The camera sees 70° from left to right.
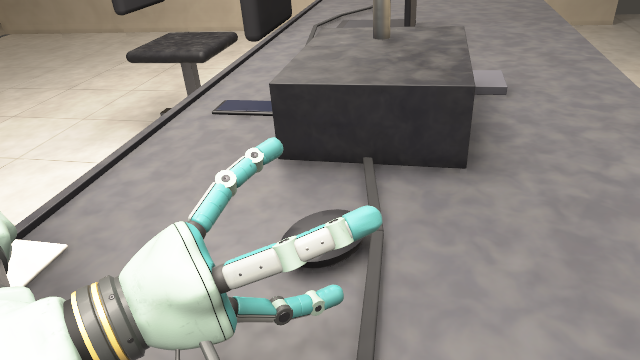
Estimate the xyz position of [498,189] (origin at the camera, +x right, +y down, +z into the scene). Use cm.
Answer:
(26.6, 1.4, 68.1)

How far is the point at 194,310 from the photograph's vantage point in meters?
0.293

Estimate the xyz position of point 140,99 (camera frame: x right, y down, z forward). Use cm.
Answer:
(-137.0, -61.4, 349.1)

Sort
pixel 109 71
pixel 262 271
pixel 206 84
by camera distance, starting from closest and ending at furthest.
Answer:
pixel 262 271 → pixel 206 84 → pixel 109 71

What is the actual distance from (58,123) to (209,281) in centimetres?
338.3

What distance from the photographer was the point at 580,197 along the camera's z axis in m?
0.650

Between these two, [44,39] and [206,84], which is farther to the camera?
[44,39]

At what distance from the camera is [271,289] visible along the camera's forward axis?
528 mm

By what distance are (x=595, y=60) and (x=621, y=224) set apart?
2.516 feet

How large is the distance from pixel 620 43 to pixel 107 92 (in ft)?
14.314

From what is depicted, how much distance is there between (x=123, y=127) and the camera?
118.90 inches

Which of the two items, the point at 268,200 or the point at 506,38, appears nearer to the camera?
the point at 268,200

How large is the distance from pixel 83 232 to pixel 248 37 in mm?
1259

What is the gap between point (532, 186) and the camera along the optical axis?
68.3 centimetres

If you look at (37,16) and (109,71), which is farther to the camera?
(37,16)

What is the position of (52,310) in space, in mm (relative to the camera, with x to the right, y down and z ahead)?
(-166, 81, 284)

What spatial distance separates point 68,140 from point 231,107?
91.64 inches

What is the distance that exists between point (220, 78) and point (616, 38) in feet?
13.916

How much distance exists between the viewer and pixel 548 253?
0.552 metres

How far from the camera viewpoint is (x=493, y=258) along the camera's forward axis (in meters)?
0.550

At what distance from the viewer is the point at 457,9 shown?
1873mm

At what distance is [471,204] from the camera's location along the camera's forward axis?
652 millimetres

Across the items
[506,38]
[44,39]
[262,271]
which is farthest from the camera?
[44,39]
